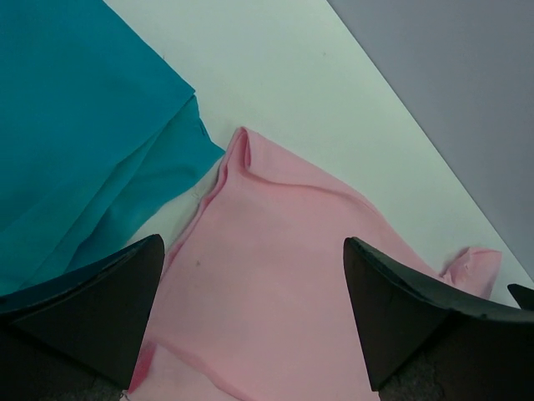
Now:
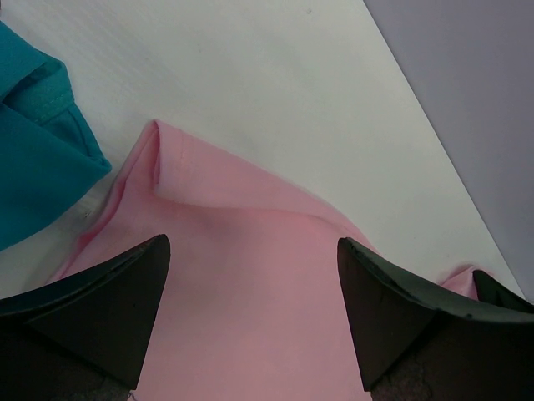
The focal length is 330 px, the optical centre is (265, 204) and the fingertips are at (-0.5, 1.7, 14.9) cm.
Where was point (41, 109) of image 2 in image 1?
[187, 119]
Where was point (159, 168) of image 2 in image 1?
[250, 156]
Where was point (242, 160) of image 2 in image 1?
[294, 153]
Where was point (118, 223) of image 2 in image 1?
[224, 192]
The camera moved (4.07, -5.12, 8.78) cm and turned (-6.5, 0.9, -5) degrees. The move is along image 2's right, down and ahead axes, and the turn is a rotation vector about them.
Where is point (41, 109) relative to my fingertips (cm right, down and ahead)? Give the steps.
Same point in image 1: (187, 119)
Lens distortion: small
Corrected for the turn = (187, 119) rotated by (6.5, -0.9, 5) degrees = (188, 70)
Shift in x = 188 - 41 = 147 px
Pixels from centre = 188 - 265 = -77 px
Depth = (focal length * move right - pixels from centre * move ahead) / shift = (330 * 4.07 - (-77) * 8.78) / 147 = (1343.1 - (-676.06)) / 147 = 2019.16 / 147 = 13.7 cm
Right of the camera ≈ -9.5 cm
Down from the camera ≈ -4.0 cm
From the fingertips = (right, down, depth) - fingertips = (-9.5, -4.0, 13.7) - (-0.5, 1.7, 14.9) = (-9.0, -5.7, -1.2) cm
Between the fingers? no
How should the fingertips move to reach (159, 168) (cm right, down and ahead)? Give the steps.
Same point in image 1: (250, 156)
Lens distortion: small
Corrected for the turn = (250, 156) rotated by (6.5, -0.9, 5) degrees = (250, 116)
Shift in x = 250 - 159 = 91 px
Pixels from centre = 250 - 265 = -15 px
Depth = (focal length * move right - pixels from centre * move ahead) / shift = (330 * 4.07 - (-15) * 8.78) / 91 = (1343.1 - (-131.7)) / 91 = 1474.8 / 91 = 16.2 cm
Right of the camera = (x - centre x) * depth / focal length = (159 - 265) * 16.2 / 330 = -5.2 cm
Down from the camera = (y - centre y) * depth / focal length = (168 - 204) * 16.2 / 330 = -1.8 cm
From the fingertips = (right, down, depth) - fingertips = (-5.2, -1.8, 16.2) - (-0.5, 1.7, 14.9) = (-4.7, -3.5, 1.3) cm
Between the fingers? no
